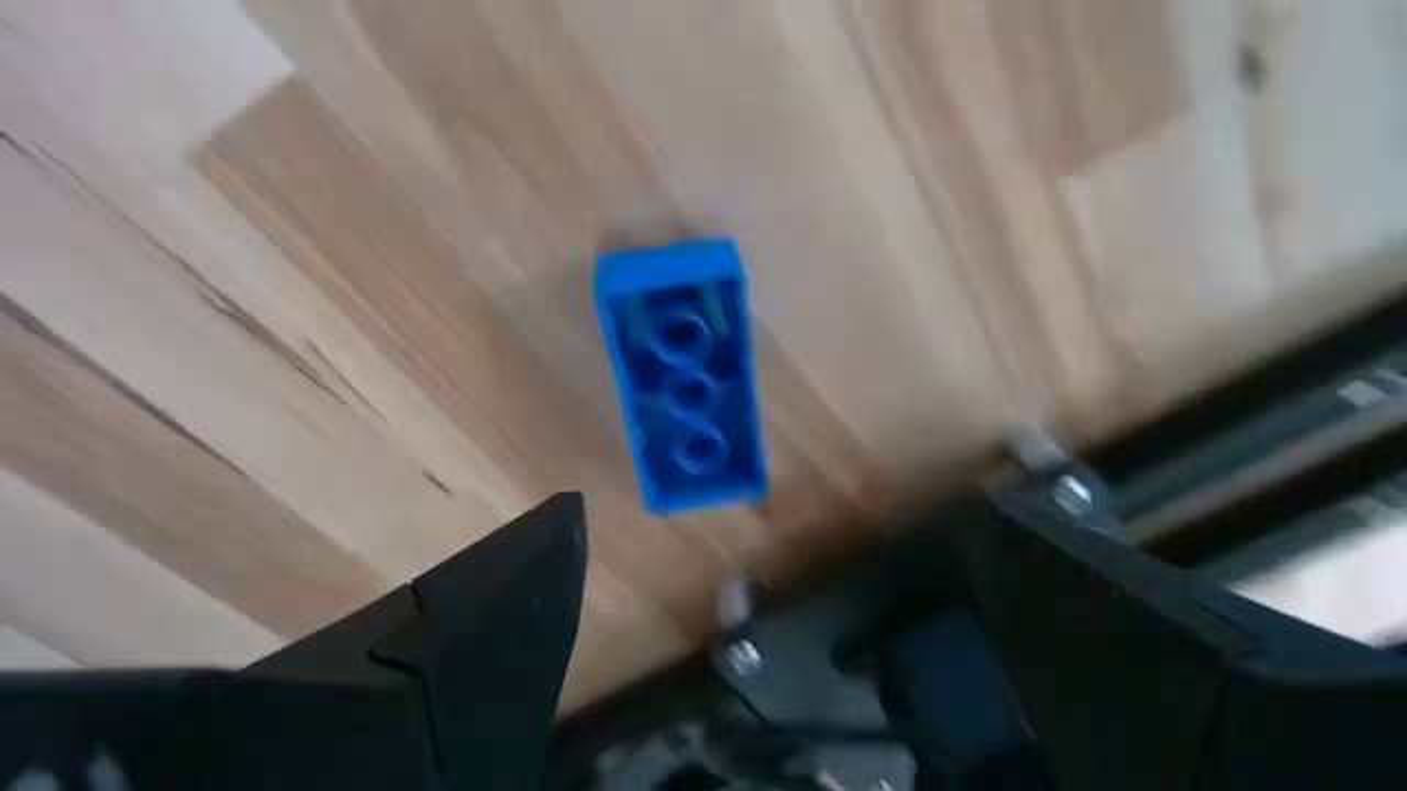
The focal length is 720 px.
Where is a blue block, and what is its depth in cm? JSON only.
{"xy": [671, 288], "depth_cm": 15.7}
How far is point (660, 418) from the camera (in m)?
0.174
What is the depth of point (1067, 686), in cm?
8.0
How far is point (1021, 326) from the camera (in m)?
0.202
